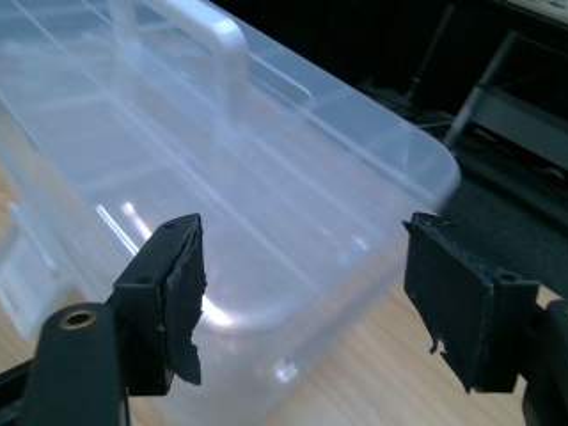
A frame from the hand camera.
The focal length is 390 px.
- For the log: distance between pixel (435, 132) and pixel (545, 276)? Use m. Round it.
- The distance is about 0.8 m.
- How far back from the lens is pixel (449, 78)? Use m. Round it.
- I'd say 1.9 m.
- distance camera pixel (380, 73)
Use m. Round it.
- Somewhere near 2.1 m.
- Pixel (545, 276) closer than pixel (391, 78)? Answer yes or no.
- yes
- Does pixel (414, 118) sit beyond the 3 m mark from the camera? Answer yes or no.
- no
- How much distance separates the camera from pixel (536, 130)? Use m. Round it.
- Roughly 1.4 m.
